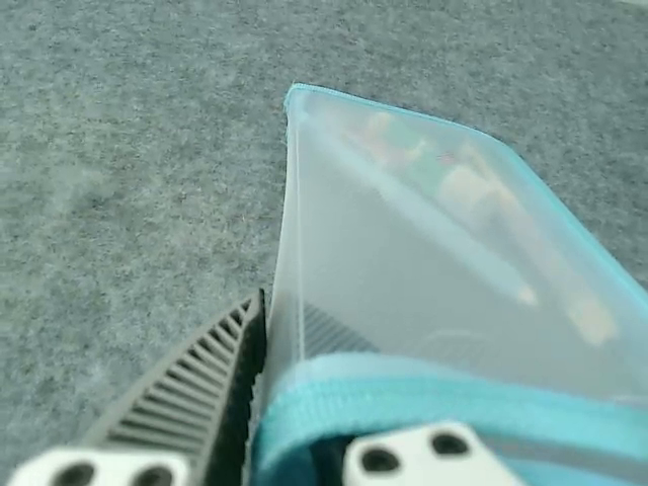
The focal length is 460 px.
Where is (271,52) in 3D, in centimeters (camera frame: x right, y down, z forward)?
(-3.3, -12.3, 29.4)

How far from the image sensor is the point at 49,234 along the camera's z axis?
20.9cm

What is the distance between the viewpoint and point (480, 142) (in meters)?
0.27

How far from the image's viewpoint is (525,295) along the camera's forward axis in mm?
217

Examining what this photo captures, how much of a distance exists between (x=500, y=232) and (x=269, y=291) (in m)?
0.12

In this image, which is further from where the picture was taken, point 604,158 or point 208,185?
point 604,158

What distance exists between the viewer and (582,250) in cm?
23.7

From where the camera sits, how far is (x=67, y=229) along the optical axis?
212 millimetres

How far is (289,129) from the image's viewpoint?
0.847ft

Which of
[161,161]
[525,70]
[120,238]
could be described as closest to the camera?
[120,238]

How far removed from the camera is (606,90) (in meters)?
0.32

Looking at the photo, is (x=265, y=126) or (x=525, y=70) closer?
(x=265, y=126)

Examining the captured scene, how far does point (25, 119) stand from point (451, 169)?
0.23 m

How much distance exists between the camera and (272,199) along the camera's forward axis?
0.23 m

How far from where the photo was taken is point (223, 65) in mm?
282

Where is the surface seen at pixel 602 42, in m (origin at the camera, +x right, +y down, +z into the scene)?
(0.214, -0.155, 0.348)

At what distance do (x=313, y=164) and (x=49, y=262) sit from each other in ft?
0.43

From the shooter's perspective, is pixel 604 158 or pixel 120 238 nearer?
pixel 120 238

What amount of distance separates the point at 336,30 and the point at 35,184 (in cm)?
20.9

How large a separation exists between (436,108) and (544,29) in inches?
5.36

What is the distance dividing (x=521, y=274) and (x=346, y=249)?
87 millimetres

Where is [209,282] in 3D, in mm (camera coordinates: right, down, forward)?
(-52, 17, 207)

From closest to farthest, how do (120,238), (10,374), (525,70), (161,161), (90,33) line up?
(10,374) < (120,238) < (161,161) < (90,33) < (525,70)
